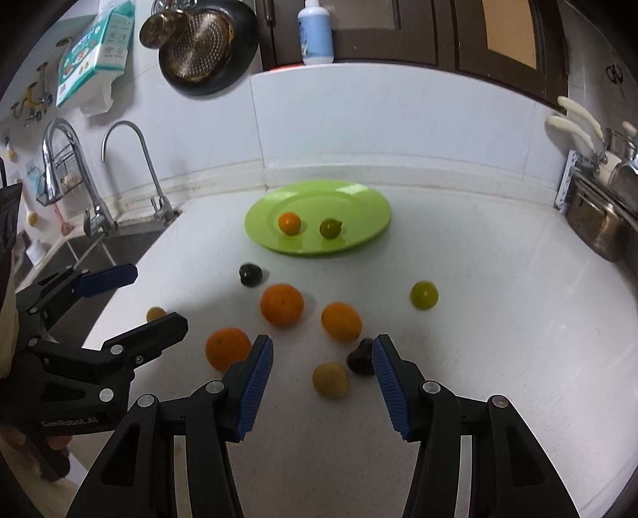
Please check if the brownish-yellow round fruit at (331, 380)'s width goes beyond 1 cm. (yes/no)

yes

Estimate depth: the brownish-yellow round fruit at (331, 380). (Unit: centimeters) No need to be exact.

approx. 17 cm

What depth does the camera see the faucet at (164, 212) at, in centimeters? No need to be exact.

approx. 44 cm

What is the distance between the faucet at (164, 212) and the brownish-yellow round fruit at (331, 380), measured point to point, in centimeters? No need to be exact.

approx. 49 cm

